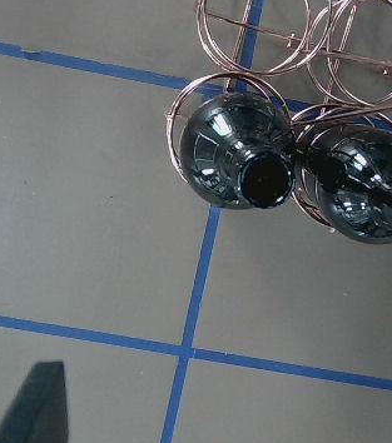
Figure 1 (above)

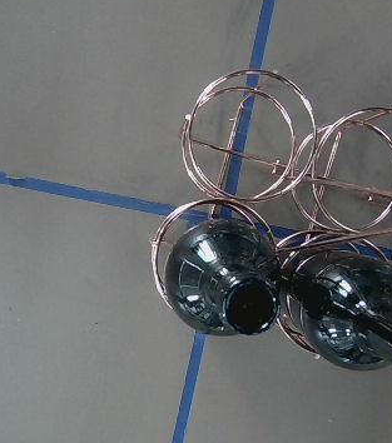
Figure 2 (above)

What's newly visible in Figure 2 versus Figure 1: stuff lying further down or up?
up
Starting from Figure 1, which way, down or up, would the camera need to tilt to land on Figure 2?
up
